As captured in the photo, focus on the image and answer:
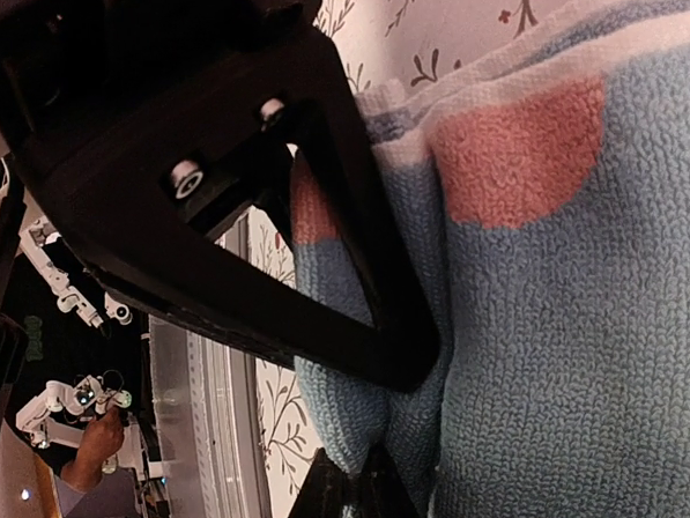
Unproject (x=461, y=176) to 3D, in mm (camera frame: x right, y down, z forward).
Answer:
(23, -16, 73)

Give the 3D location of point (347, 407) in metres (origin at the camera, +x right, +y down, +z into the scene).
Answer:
(0.000, 0.032, 0.081)

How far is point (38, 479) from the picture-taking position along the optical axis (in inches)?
103.69

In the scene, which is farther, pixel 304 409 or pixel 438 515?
pixel 304 409

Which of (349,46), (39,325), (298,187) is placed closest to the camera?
(298,187)

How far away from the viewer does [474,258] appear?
0.237 feet

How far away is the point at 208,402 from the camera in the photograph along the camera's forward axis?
288 mm

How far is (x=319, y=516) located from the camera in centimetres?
6.3

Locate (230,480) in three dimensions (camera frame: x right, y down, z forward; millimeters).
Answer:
(-83, 160, 246)

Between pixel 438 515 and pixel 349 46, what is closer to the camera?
pixel 438 515

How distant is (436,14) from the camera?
10.2cm

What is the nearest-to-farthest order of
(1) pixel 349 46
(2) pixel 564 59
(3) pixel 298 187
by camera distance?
(2) pixel 564 59
(3) pixel 298 187
(1) pixel 349 46

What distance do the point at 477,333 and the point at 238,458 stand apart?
0.22 metres

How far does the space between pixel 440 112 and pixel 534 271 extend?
3.8 centimetres

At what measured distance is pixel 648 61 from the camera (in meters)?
0.04

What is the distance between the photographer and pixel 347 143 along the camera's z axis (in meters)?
0.08

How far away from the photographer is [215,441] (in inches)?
10.81

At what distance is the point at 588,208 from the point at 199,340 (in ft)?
0.99

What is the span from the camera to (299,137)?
8.4 cm

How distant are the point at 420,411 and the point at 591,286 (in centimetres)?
4.7

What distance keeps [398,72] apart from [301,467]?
0.16 m

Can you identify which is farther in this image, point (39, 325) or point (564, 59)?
point (39, 325)

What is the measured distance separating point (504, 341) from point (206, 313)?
54 mm
